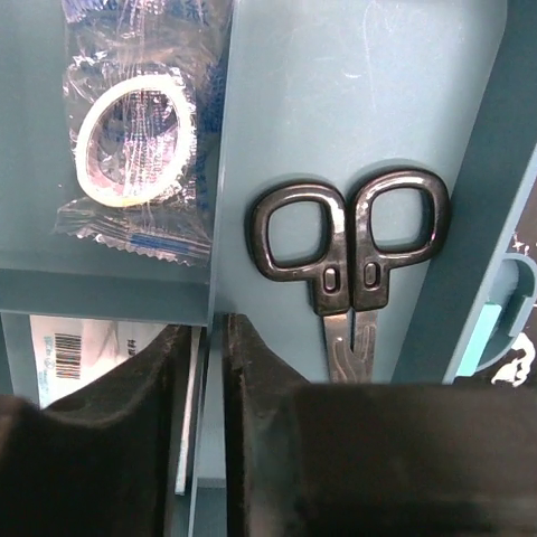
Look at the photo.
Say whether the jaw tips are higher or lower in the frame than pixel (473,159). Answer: lower
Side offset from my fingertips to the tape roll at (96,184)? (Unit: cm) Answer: 2.9 cm to the left
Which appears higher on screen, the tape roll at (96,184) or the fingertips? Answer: the tape roll at (96,184)
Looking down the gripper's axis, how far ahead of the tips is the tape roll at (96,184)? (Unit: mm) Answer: 15 mm
